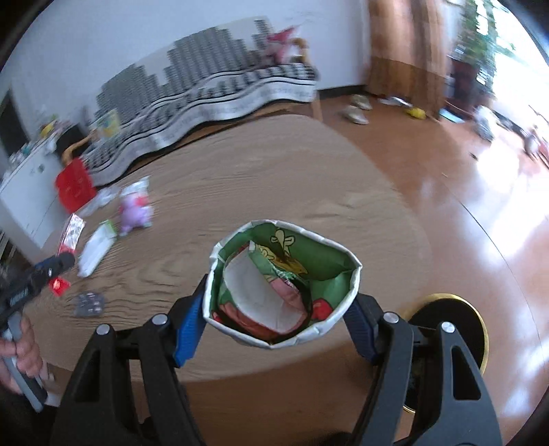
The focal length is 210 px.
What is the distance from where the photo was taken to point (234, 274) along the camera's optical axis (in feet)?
0.335

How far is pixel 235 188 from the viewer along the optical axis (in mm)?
328

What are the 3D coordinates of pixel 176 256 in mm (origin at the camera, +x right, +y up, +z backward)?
(-135, -44, -262)

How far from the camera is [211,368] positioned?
0.530 feet

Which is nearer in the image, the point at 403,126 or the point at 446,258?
the point at 446,258

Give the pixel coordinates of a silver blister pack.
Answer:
(89,303)

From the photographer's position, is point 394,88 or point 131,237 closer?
point 131,237

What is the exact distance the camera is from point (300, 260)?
10.3 centimetres

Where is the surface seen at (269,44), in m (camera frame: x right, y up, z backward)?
(-0.034, 1.071, -0.907)

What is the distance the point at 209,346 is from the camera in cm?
17.8

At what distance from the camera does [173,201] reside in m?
0.349

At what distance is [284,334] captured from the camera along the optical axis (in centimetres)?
7.8

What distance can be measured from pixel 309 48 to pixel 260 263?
2.023 metres

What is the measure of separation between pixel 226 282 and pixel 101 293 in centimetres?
31.3

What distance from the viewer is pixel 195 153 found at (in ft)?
1.503

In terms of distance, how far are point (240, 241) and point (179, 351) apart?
0.066 meters

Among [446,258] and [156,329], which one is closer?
[156,329]

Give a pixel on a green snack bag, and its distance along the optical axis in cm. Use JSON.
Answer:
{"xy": [281, 288], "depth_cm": 9.4}

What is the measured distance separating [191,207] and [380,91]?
210.9cm
